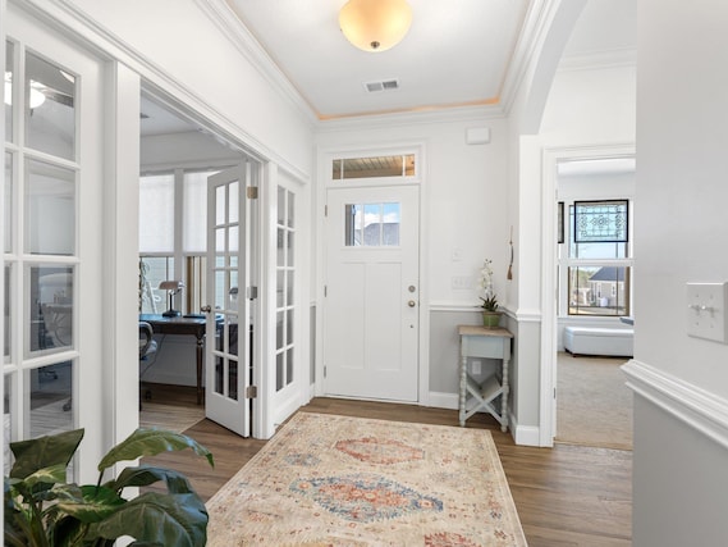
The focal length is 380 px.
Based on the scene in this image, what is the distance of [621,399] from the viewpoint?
3.87m

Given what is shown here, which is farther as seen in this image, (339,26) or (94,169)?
(339,26)

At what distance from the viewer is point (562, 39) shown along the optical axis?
2.04m

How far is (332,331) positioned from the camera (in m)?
3.73

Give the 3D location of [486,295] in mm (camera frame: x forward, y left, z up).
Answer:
(3395, -1081, -193)

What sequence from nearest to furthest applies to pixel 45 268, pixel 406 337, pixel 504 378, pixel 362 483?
pixel 45 268, pixel 362 483, pixel 504 378, pixel 406 337

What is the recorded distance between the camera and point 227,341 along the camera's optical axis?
303 centimetres

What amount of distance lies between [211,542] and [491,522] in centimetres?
131

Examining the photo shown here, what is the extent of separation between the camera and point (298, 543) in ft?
5.60

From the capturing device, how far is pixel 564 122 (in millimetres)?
2717

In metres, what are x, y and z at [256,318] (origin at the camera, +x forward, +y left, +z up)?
(2.85, 0.80, -0.33)

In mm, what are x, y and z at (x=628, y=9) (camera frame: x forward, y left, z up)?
(2149, -1473, 1467)

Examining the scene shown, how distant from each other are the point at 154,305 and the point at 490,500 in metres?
3.85

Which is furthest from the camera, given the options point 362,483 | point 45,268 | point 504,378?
point 504,378

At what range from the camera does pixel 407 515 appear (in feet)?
6.29

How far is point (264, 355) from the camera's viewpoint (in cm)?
283

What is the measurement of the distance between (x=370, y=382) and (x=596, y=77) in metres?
3.02

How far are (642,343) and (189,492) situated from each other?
1270 millimetres

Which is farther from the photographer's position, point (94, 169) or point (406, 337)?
point (406, 337)

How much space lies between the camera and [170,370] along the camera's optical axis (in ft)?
13.6

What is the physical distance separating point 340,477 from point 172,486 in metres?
1.44

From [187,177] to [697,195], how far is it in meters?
4.35

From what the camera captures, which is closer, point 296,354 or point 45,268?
point 45,268
